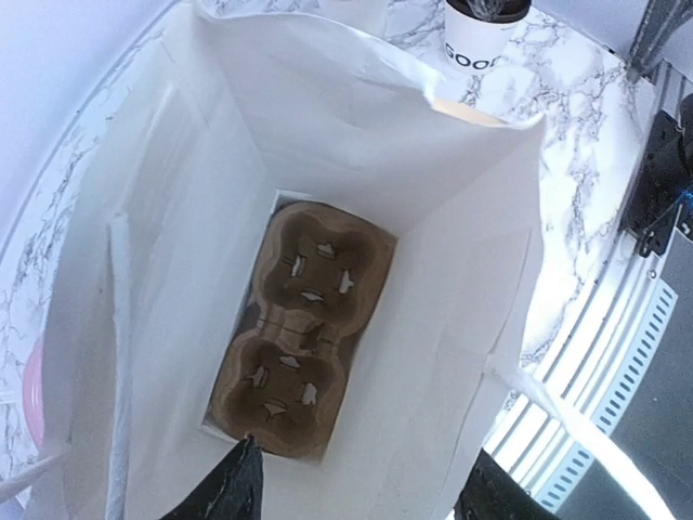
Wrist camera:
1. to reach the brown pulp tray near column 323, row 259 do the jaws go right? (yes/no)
No
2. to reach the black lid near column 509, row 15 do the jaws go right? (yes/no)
Yes
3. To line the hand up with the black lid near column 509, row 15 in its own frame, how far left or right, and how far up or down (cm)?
Right: 14 cm, up: 19 cm
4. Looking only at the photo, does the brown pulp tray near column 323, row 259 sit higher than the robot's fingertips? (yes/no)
Yes
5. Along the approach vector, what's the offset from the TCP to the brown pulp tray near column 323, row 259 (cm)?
19 cm
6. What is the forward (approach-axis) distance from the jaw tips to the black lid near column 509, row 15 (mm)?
266 mm
